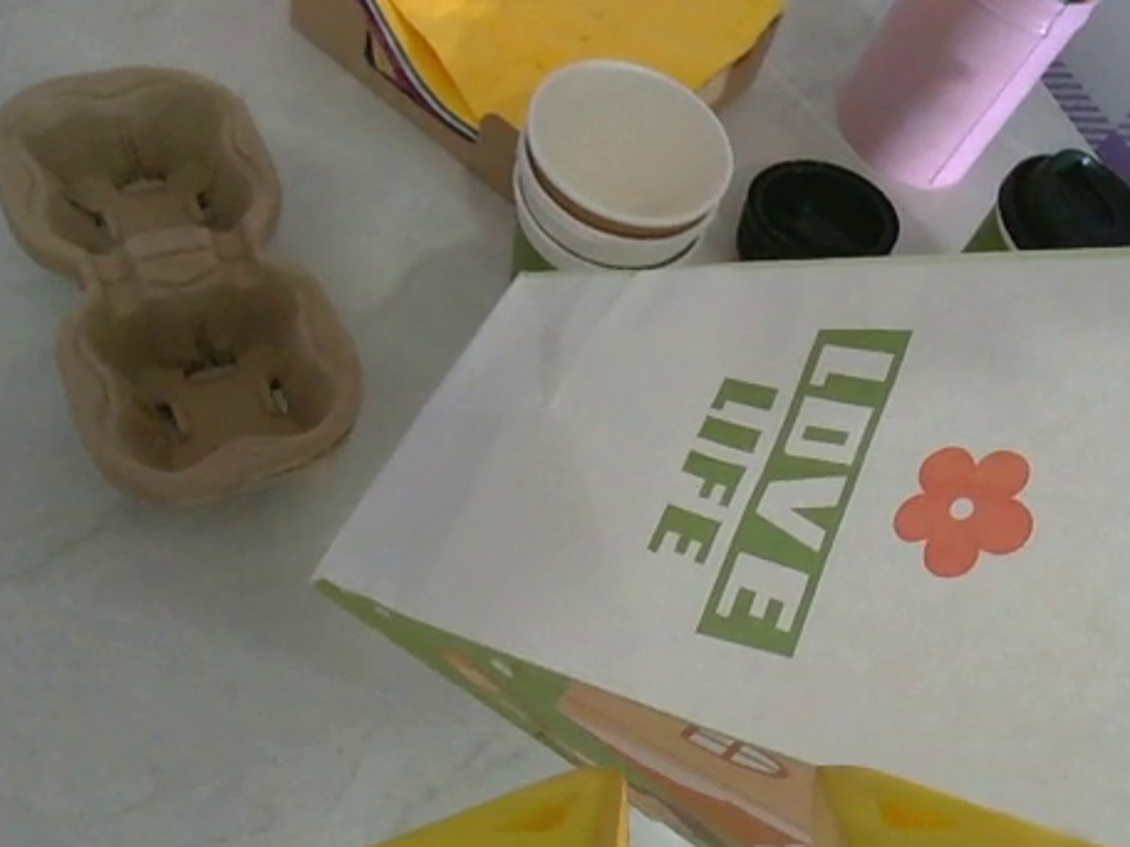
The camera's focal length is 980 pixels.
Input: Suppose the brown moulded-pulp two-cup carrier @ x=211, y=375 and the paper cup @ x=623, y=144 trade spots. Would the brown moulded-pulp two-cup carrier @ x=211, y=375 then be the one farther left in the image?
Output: no
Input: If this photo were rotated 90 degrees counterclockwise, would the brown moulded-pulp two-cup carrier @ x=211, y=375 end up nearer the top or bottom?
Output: bottom
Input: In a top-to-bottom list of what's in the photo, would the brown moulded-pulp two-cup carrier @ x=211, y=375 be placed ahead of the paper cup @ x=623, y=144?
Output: no
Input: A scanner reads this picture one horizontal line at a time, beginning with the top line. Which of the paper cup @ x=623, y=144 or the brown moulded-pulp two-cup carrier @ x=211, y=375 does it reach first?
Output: the paper cup
